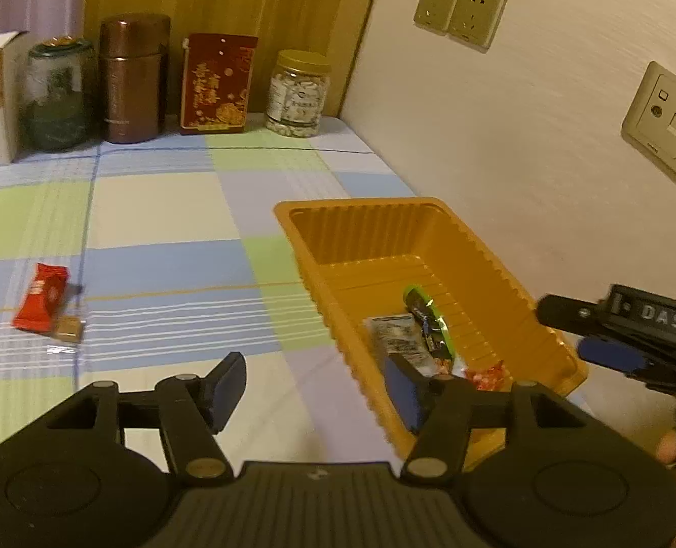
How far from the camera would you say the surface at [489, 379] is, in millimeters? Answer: 300 millimeters or so.
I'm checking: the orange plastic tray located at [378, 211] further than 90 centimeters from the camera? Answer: No.
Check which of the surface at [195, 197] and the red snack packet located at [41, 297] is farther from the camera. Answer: Probably the surface at [195, 197].
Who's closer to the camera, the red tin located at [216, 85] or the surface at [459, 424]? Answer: That's the surface at [459, 424].
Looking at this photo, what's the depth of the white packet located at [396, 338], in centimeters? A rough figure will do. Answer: Estimated at 31 centimeters.
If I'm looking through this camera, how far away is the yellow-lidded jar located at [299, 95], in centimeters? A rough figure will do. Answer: I'd say 56 centimeters.
